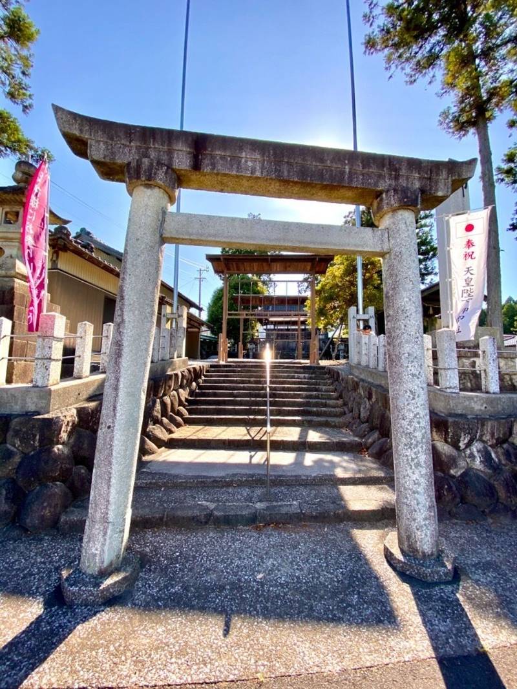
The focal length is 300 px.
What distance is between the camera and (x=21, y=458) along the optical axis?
3.15 meters

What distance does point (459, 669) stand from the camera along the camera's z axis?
5.60 ft

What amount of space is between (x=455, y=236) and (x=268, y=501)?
5.94 metres

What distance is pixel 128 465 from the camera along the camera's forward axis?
7.70 feet

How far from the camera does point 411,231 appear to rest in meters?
2.76

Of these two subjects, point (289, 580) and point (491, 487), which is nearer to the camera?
point (289, 580)

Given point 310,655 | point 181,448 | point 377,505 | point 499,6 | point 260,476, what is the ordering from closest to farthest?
point 310,655
point 377,505
point 260,476
point 181,448
point 499,6

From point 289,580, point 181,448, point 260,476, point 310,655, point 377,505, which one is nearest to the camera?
point 310,655

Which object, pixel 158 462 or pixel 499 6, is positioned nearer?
pixel 158 462

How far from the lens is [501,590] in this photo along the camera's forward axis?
232 centimetres

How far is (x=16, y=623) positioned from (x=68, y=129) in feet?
11.9

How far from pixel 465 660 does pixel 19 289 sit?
6.01 metres

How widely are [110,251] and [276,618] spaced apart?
15.4m

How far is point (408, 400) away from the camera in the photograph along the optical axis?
2553mm

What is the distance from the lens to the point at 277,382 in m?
7.91

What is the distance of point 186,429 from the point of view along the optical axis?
5.86 m

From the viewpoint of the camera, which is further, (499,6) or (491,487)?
(499,6)

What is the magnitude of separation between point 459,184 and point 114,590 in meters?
4.62

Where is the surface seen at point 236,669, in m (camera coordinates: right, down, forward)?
(-0.13, 1.84, 1.69)

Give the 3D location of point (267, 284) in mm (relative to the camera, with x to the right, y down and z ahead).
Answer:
(633, -4337, 21719)

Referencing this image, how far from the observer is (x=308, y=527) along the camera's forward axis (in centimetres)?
313

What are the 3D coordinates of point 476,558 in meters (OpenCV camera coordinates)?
(1.97, 1.93, 2.70)

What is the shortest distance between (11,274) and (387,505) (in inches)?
229
